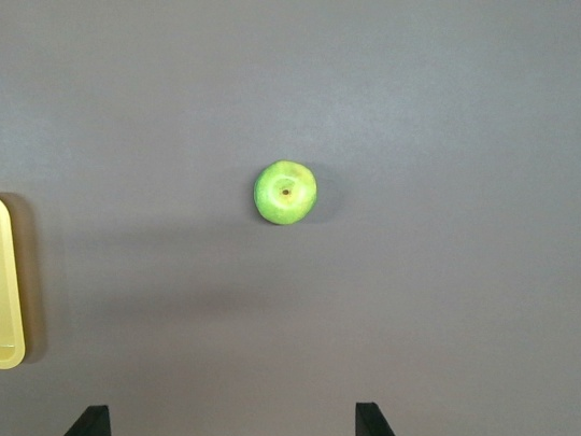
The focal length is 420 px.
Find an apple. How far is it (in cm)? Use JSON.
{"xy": [285, 191], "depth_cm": 50.9}
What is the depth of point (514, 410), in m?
0.622
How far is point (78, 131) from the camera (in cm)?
56.8
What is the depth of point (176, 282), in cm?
60.7
